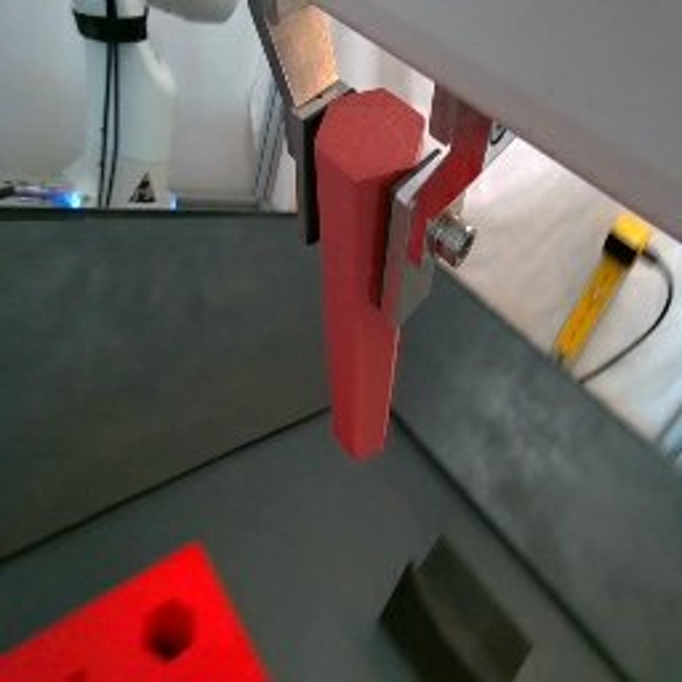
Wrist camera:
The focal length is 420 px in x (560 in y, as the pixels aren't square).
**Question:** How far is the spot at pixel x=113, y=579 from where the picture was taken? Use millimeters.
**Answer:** 356 millimeters

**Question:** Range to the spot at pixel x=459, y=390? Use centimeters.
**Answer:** 63.9 centimeters

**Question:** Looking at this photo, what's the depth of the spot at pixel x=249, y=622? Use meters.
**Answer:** 0.374 meters

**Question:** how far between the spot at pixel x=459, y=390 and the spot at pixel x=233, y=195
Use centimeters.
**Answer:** 71.5 centimeters

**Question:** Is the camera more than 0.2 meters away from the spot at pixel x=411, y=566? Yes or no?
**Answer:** yes

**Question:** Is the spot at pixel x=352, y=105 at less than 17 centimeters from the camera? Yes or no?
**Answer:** yes

